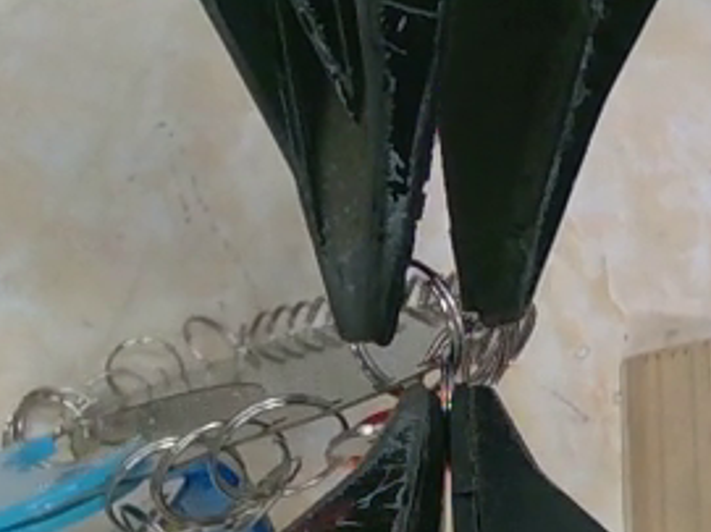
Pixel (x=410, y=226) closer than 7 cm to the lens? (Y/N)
N
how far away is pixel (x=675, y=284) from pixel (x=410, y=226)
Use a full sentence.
From pixel (x=410, y=226) to pixel (x=675, y=284) it is 30.4 cm.
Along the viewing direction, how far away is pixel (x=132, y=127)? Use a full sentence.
The range from the camera to pixel (x=132, y=127) is 33.7 cm.
